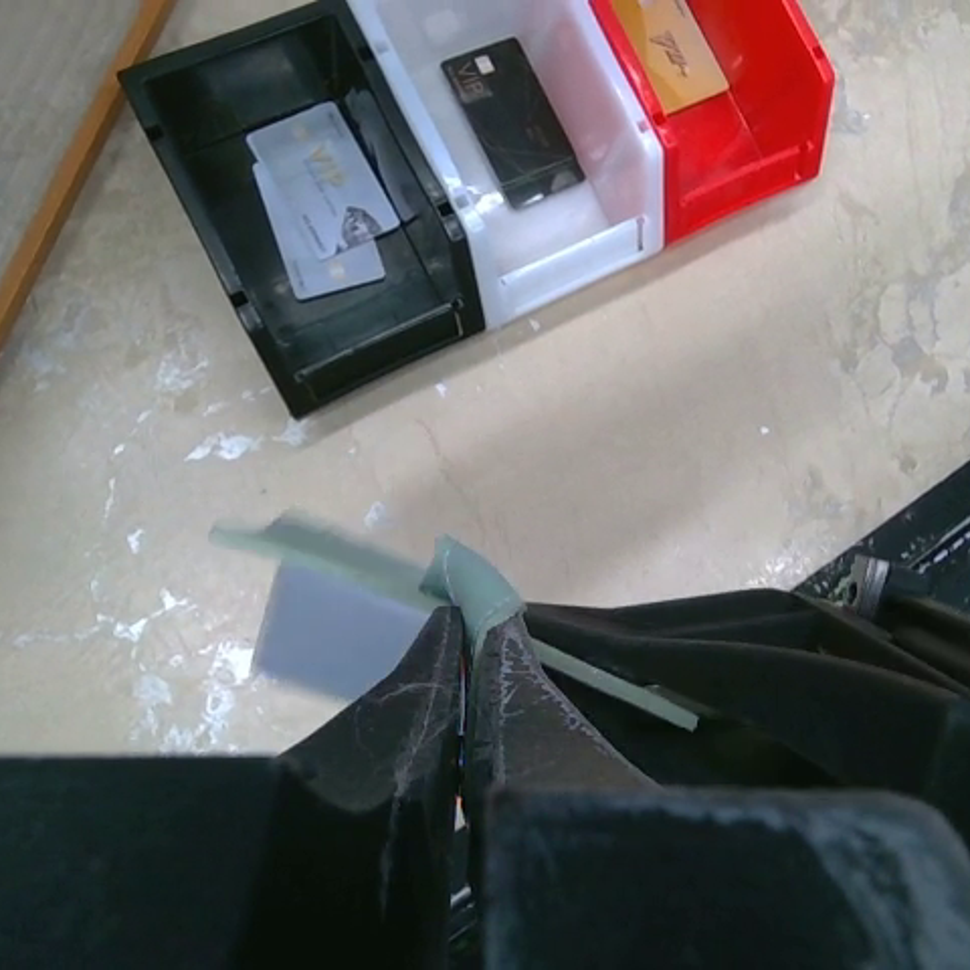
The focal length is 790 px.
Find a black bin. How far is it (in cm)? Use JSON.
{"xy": [203, 95], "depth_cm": 40.7}
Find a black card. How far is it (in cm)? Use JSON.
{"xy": [500, 91], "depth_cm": 48.6}
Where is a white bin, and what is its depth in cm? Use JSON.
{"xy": [536, 253], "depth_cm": 48.7}
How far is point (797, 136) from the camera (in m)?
0.49
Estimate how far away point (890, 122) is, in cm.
55.0
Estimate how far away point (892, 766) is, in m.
0.12
